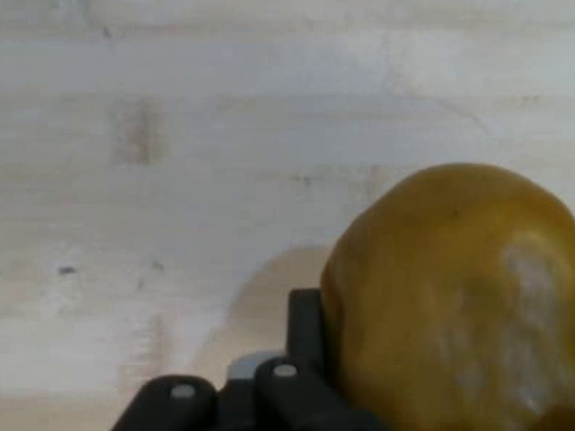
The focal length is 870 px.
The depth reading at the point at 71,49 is 28.6 centimetres.
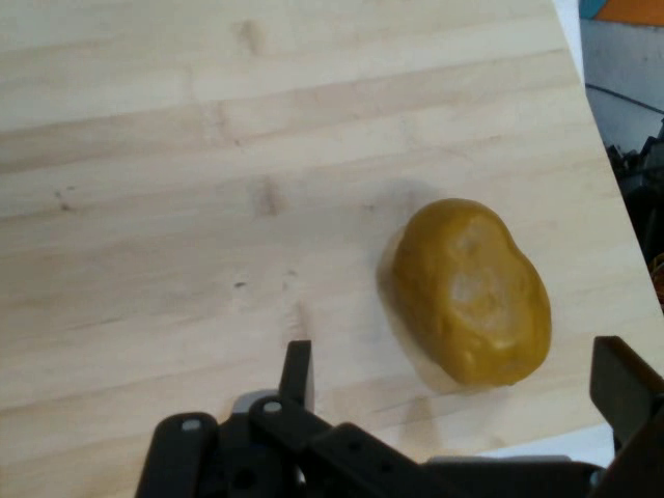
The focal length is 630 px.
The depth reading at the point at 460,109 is 36.6 centimetres.
